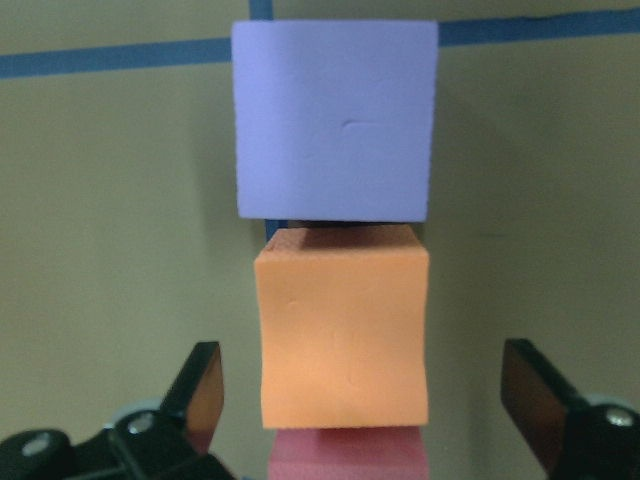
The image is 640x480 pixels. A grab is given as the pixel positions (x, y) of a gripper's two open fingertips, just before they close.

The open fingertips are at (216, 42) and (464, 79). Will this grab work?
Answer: Yes

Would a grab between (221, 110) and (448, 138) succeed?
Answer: Yes

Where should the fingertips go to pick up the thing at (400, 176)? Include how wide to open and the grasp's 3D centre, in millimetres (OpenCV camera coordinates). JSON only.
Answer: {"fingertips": [[224, 126], [452, 128]], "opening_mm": 82, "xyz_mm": [3, -40, 168]}

